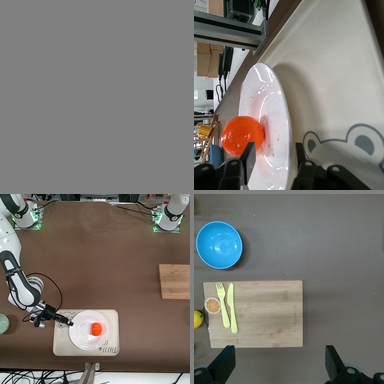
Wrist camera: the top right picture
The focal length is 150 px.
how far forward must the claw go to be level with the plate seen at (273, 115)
Roughly 11.2 centimetres.
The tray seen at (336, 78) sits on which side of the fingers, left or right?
Right, judging by the image.
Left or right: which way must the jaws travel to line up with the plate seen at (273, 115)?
From what I can see, left.
